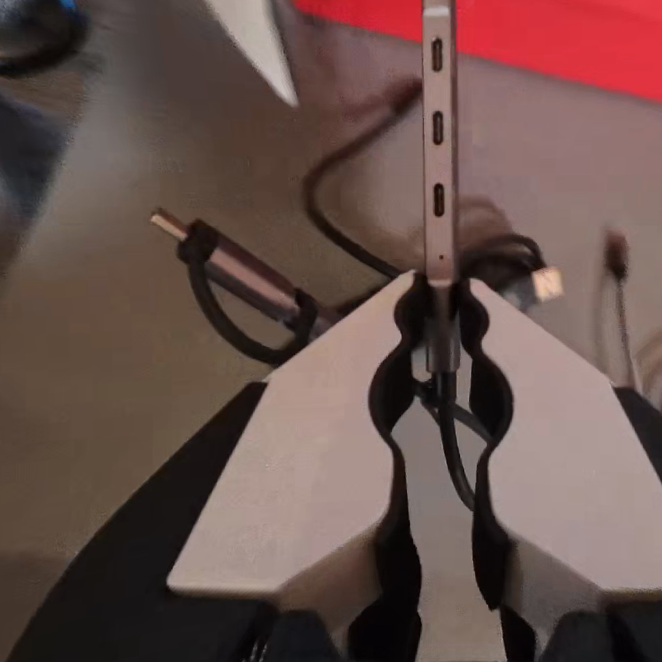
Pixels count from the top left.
Distance, the hub @ column 440, row 128 to the dark grey adapter block @ column 243, row 277? -> approximately 6.2 centimetres
How far off is point column 519, row 138 from whoever took this picture? -> approximately 28.8 centimetres
How far is the dark grey adapter block @ column 243, row 277 from me, looking through this camera? -> approximately 12.3 centimetres
How much distance separates the camera from point column 547, row 467? -> approximately 7.5 centimetres
